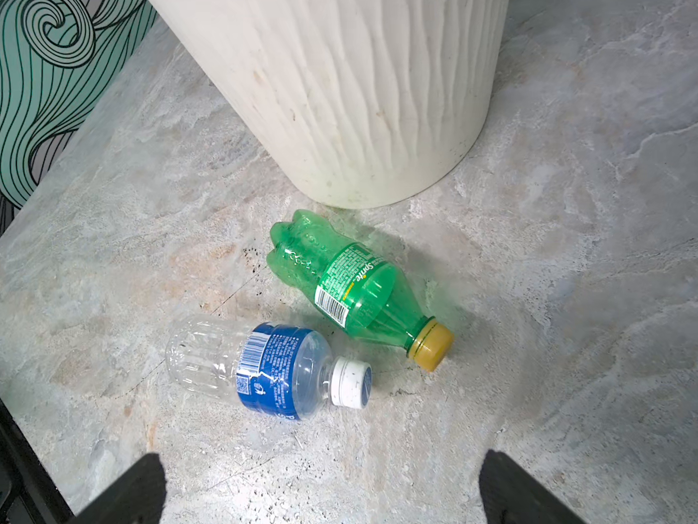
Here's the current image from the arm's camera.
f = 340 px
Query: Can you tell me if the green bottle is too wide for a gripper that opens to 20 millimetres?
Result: yep
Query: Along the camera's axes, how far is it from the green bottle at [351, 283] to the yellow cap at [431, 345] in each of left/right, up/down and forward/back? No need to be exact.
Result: right 49 millimetres / down 37 millimetres / back 16 millimetres
